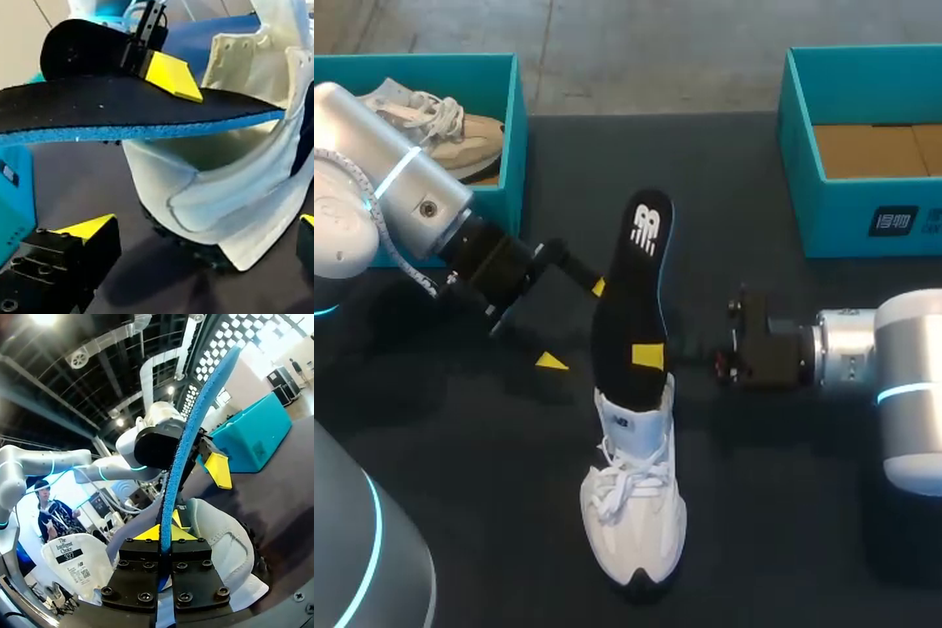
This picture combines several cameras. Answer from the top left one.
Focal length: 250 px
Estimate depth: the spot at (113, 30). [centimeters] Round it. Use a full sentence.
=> The camera sees the spot at (113, 30) at a depth of 20 cm.
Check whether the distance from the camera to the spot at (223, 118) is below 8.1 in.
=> Yes
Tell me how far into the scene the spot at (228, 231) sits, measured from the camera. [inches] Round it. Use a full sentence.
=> Looking through the camera, the spot at (228, 231) is about 6 in away.
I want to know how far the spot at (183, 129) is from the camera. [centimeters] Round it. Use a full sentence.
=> From the viewpoint of this photo, the spot at (183, 129) is 10 cm away.
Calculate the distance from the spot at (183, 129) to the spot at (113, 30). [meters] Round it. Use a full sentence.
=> The distance from the spot at (183, 129) to the spot at (113, 30) is 0.15 m.
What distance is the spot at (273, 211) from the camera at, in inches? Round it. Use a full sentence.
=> The range from the camera to the spot at (273, 211) is 6 in.
